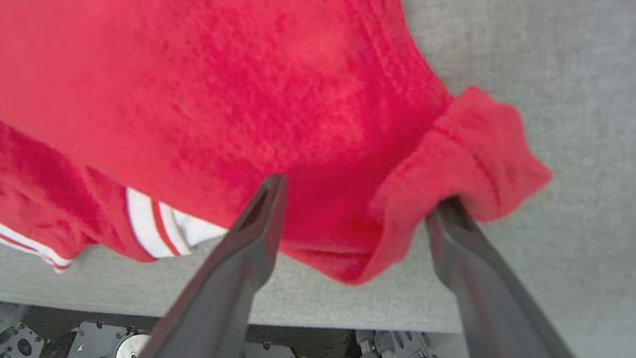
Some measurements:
<question>From where the camera sits, does point x=573, y=147 lie nearer than point x=48, y=271?</question>
<answer>yes</answer>
<question>How far away from the viewer does point x=300, y=26 sit (mm)?</question>
<answer>119</answer>
<question>depth of point x=577, y=117
Measure in mm.</question>
<answer>118</answer>
